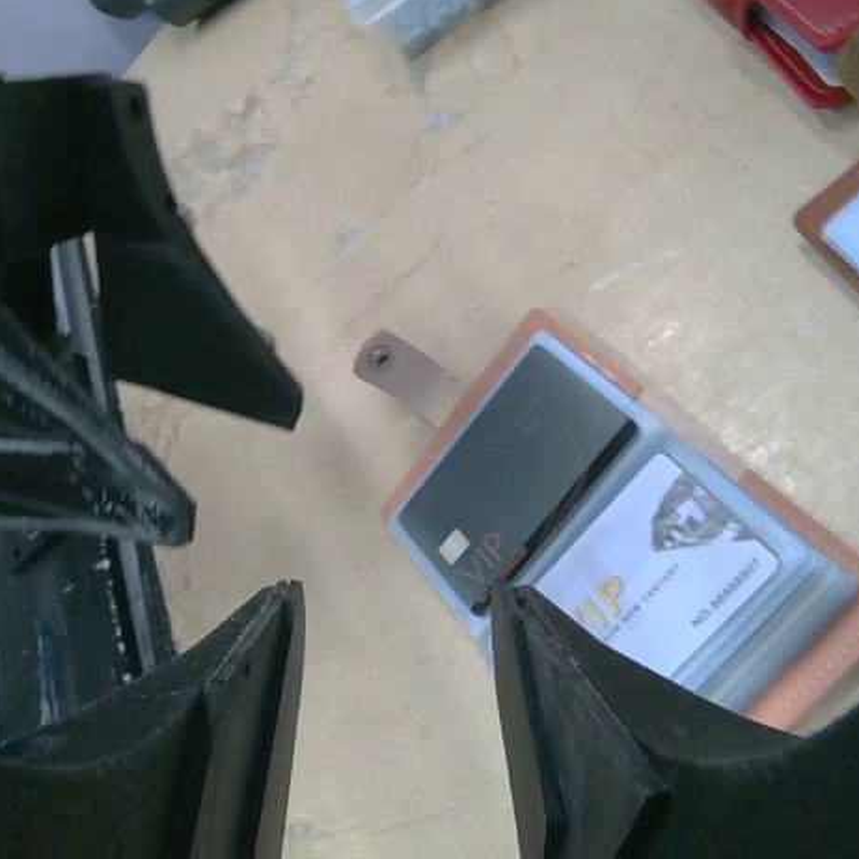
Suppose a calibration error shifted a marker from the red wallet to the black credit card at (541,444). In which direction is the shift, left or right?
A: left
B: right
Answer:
A
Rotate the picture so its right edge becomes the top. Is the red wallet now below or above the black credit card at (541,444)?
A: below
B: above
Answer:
B
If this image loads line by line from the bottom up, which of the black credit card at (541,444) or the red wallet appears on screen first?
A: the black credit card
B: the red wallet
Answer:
A
